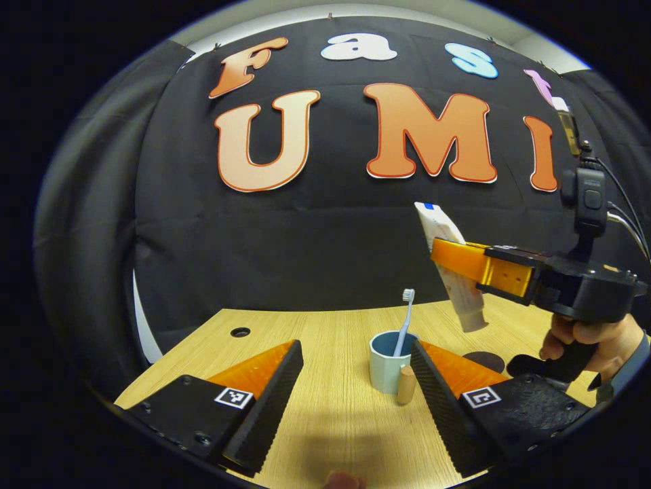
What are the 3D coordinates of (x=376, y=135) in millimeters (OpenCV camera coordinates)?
(121, -319, 481)

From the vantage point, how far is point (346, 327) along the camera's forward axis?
50.7 centimetres

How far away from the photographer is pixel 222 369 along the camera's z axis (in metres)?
0.33

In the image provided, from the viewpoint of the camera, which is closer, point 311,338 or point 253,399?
point 253,399

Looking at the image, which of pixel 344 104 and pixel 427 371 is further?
pixel 344 104

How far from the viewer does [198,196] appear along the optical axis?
1.834 feet

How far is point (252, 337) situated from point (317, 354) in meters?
0.18

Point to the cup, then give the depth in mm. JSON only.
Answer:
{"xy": [389, 363], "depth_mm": 246}

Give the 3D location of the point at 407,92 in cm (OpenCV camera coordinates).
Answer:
(20.4, -48.5, 42.7)

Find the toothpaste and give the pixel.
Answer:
(462, 295)

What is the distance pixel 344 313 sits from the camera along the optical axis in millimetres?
584

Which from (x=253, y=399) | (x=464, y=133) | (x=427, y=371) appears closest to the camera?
(x=253, y=399)

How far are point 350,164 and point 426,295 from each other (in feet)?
1.55

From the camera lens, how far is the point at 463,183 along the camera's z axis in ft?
1.60

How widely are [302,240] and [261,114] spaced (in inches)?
16.83

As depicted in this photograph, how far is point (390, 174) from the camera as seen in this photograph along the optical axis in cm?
49.9

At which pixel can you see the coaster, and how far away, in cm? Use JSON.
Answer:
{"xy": [484, 360], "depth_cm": 25.7}

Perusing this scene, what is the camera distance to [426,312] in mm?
516

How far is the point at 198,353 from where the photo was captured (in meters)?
0.38

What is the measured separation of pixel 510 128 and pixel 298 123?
644 millimetres

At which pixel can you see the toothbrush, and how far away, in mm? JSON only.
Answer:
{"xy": [402, 333], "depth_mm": 286}
